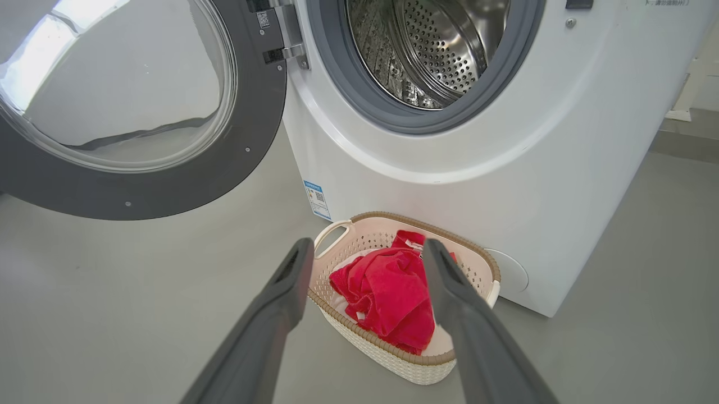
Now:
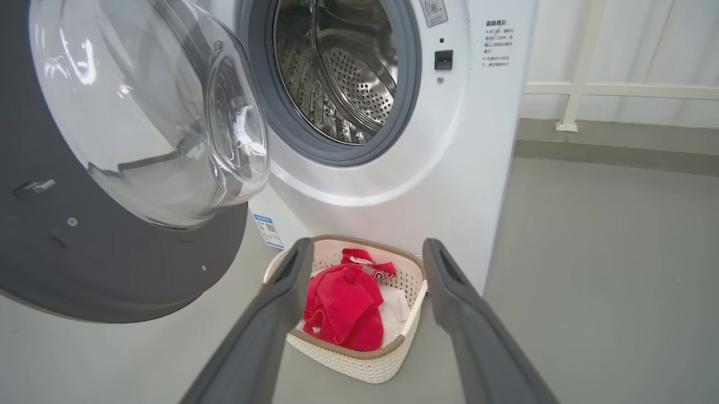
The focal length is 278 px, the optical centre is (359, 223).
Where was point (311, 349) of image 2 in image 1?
[353, 336]
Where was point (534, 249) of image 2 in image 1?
[625, 259]
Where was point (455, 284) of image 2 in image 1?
on the gripper
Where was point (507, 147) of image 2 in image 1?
[654, 124]
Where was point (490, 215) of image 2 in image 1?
[601, 214]
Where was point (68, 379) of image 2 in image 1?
[116, 321]
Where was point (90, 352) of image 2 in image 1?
[139, 298]
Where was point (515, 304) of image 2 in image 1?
[596, 321]
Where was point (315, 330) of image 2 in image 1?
[360, 316]
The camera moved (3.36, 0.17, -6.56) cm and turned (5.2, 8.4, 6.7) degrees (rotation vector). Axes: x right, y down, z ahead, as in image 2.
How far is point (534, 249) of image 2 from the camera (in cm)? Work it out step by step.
Same point in image 1: (625, 259)
Lens distortion: too large to triangulate
Depth ≈ 69.4 cm
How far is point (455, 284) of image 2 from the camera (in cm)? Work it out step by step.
Same point in image 1: it moves with the camera, so can't triangulate
Depth ≈ 8.1 cm
